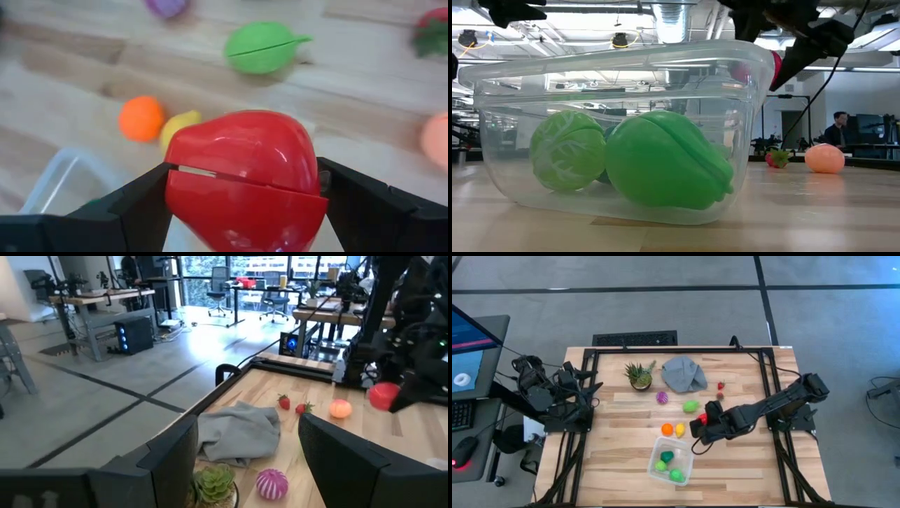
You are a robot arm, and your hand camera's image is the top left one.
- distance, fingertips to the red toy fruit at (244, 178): 33 millimeters
